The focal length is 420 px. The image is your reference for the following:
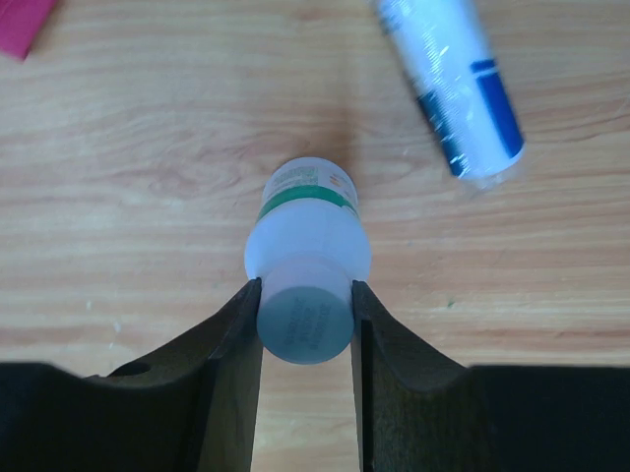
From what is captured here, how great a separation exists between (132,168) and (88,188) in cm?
2.7

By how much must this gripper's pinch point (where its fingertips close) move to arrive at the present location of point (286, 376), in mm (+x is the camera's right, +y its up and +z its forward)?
(-15, -70, 119)

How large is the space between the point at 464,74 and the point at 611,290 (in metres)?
0.160

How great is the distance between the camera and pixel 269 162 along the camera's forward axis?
8.03 inches

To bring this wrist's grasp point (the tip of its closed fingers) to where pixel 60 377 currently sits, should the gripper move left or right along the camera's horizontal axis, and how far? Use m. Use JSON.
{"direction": "left", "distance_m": 0.022}

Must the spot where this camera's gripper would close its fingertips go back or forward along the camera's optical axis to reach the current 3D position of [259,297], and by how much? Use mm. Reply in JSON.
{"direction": "back", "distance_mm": 21}

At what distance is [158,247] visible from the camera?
0.751 feet

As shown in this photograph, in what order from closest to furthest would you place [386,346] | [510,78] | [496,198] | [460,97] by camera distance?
[386,346] → [460,97] → [510,78] → [496,198]

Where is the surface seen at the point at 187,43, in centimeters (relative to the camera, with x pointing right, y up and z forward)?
(-5.4, 8.2, 18.1)

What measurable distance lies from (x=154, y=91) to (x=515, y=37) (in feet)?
0.520

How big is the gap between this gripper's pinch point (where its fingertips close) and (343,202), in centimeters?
3.5

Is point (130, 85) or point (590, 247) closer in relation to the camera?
point (130, 85)

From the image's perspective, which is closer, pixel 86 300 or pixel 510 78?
pixel 510 78

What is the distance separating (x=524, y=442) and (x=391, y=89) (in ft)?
0.577

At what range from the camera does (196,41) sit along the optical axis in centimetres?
18.1

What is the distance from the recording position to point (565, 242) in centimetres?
21.6

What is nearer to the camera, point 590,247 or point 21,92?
point 21,92

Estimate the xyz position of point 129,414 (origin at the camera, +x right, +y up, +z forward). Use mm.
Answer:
(-21, -20, 48)

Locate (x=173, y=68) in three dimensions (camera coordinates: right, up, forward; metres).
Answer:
(-0.062, 0.074, 0.186)

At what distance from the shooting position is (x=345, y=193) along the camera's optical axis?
169 millimetres

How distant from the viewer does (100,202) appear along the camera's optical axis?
0.716ft

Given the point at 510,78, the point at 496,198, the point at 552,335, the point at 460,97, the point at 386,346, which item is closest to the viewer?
the point at 386,346

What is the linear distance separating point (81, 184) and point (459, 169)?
182 mm

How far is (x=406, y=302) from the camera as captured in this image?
23.8 cm

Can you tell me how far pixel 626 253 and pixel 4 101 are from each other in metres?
0.316

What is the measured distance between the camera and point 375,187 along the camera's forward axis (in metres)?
0.207

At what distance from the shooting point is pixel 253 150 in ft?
0.661
